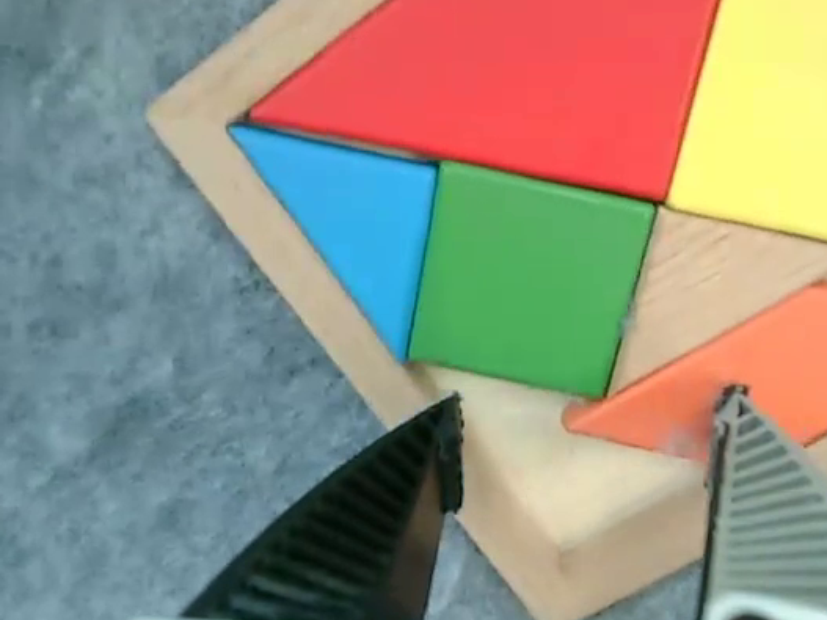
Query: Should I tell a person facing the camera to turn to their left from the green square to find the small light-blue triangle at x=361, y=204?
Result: no
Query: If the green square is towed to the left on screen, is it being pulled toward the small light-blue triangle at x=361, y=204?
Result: yes
